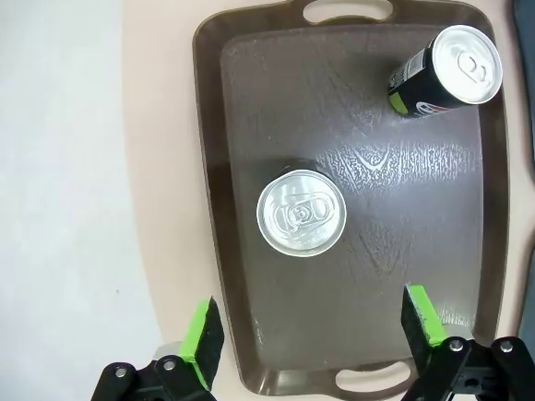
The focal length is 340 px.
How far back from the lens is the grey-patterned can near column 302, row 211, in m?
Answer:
0.193
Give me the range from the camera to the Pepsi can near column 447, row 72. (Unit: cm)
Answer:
17.7
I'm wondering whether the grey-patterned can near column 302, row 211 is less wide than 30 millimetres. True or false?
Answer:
false
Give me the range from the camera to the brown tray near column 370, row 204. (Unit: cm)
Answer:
31.1
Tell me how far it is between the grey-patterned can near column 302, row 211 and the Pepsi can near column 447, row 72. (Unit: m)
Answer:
0.122
